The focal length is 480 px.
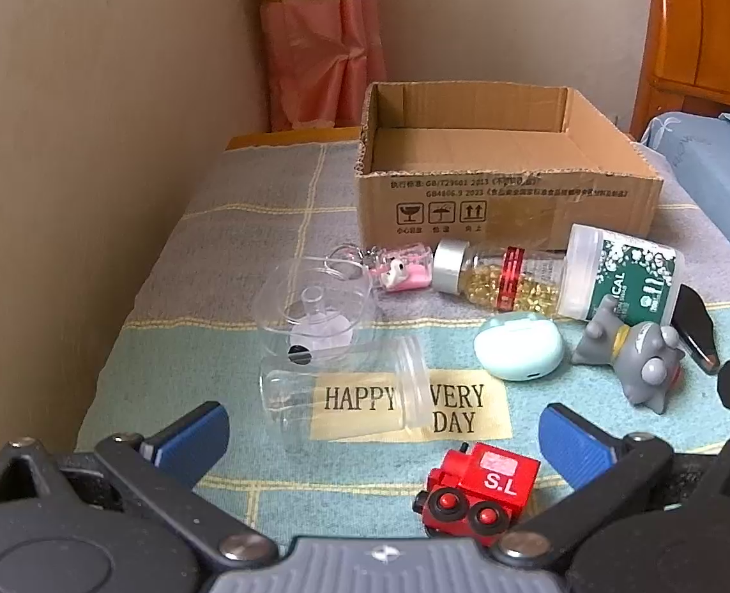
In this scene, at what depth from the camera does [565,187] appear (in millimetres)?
330

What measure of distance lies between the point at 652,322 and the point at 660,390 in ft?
0.14

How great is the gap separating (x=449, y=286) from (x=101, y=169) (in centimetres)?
34.8

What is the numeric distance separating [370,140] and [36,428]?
0.39 meters

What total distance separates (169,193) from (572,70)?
1.06m

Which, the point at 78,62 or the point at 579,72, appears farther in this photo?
the point at 579,72

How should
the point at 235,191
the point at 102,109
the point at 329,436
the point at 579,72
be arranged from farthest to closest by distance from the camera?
1. the point at 579,72
2. the point at 235,191
3. the point at 102,109
4. the point at 329,436

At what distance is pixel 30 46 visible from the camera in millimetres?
274

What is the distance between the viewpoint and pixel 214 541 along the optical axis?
6.2 cm

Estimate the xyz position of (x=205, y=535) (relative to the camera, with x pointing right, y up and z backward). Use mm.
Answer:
(-25, -37, -64)

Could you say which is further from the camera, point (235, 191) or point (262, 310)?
point (235, 191)

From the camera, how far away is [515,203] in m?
0.34

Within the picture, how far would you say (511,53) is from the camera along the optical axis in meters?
1.07

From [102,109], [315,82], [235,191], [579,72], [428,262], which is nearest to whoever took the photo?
[428,262]

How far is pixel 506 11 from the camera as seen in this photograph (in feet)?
3.27

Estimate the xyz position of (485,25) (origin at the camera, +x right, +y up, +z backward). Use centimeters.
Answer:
(29.5, 68.3, -103.0)

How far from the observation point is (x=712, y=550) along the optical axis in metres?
0.04

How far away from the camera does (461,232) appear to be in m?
0.36

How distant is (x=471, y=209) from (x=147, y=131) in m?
0.38

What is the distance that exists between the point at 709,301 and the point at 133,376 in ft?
1.49

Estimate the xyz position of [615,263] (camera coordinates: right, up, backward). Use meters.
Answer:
(0.163, 0.021, -0.281)

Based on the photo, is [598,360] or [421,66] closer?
[598,360]

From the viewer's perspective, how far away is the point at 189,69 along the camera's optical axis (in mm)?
573
